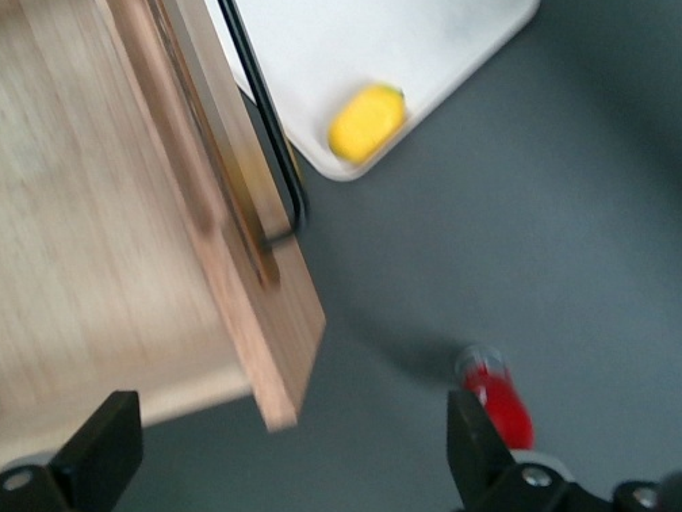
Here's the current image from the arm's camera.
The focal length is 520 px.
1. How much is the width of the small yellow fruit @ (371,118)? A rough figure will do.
That'd be about 5 cm.
